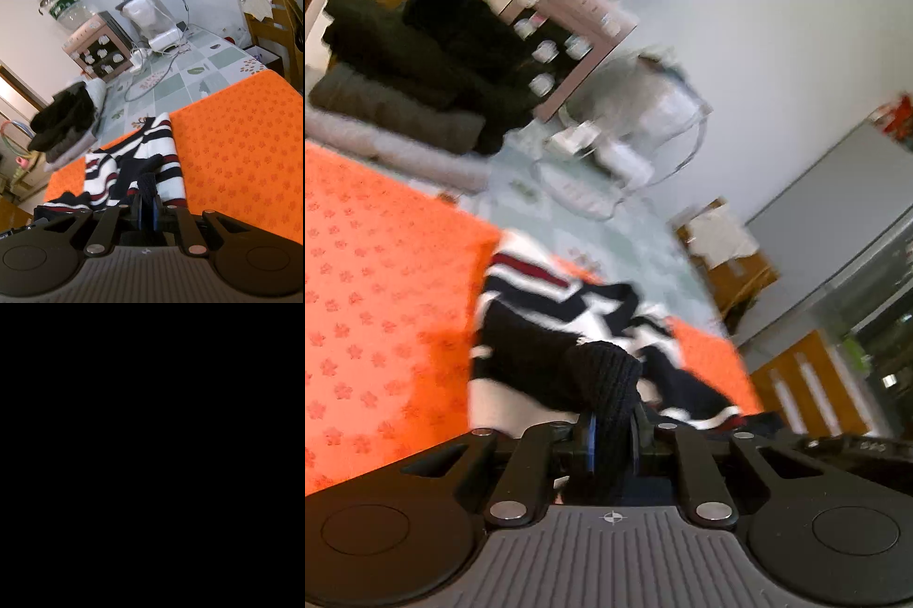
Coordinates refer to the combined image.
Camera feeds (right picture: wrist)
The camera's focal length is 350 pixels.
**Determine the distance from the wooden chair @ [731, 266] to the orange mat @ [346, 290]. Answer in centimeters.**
About 120.3 cm.

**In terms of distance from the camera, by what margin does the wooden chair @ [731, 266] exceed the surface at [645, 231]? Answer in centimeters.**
About 47.6 cm.

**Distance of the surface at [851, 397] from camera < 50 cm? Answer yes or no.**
No.

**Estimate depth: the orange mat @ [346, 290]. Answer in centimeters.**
About 19.7 cm.

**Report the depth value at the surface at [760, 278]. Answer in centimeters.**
About 109.8 cm.

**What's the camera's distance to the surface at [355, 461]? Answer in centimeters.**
About 13.8 cm.

